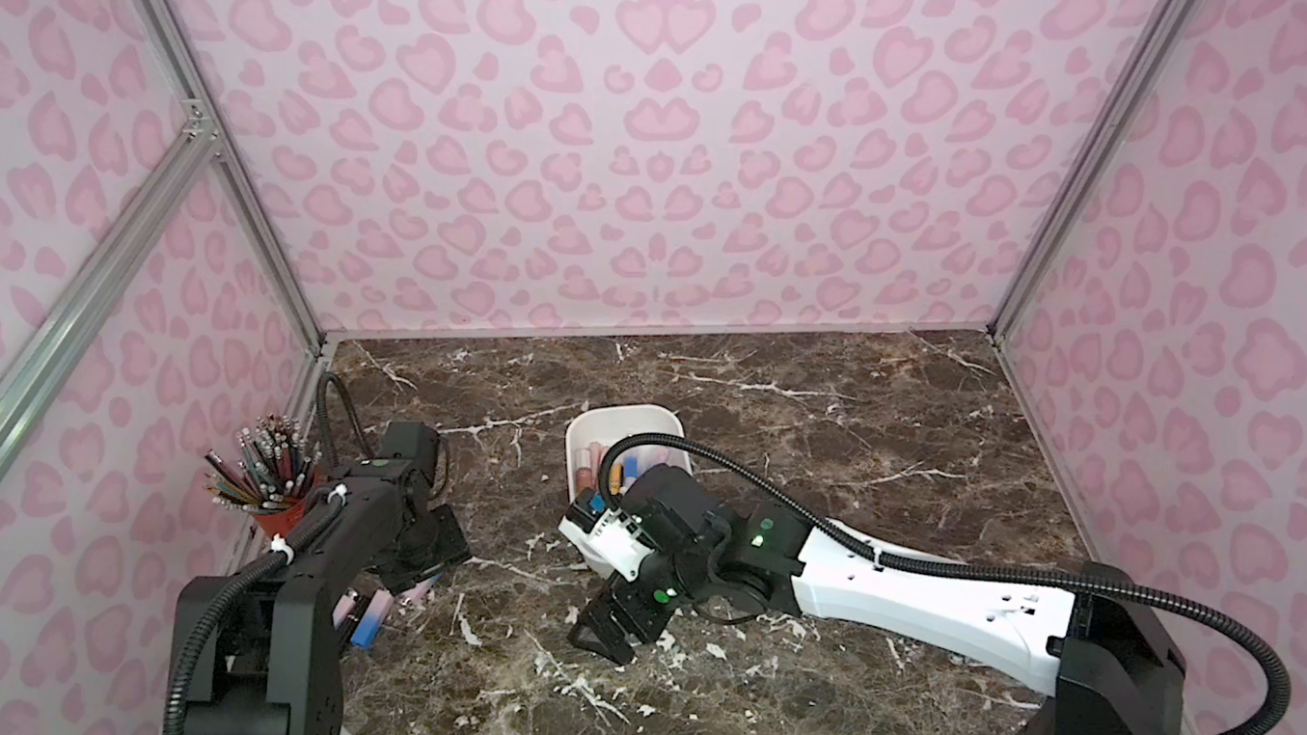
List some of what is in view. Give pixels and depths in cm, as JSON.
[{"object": "bundle of coloured pencils", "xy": [271, 452], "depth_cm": 86.9}]
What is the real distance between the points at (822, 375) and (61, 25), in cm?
106.5
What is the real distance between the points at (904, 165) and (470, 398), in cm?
74.5
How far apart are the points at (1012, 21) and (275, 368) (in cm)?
116.3
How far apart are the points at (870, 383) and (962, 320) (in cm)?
25.1
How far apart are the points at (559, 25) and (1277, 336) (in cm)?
88.0
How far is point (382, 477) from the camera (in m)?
0.661
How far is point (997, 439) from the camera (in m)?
1.094
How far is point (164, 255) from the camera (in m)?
0.902
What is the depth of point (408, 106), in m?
0.971
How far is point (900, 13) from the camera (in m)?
0.889
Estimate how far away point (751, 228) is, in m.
1.125
